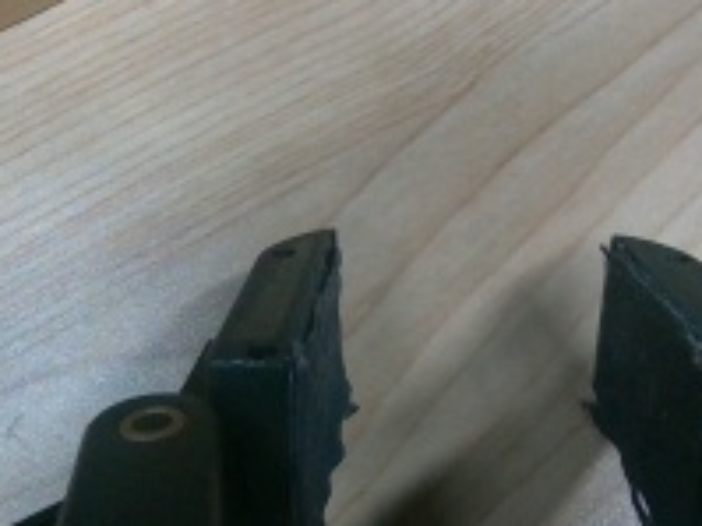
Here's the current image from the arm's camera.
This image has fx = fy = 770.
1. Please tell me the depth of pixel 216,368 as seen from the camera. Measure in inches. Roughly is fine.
Maybe 3 in.
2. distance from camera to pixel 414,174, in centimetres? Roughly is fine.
Roughly 12 cm from the viewpoint.
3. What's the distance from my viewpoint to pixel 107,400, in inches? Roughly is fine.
4 in.
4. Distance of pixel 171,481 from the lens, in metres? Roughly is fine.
I'd say 0.06 m.
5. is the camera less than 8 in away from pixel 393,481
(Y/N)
Y.
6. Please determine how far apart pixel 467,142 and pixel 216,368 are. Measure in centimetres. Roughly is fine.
Just about 7 cm.
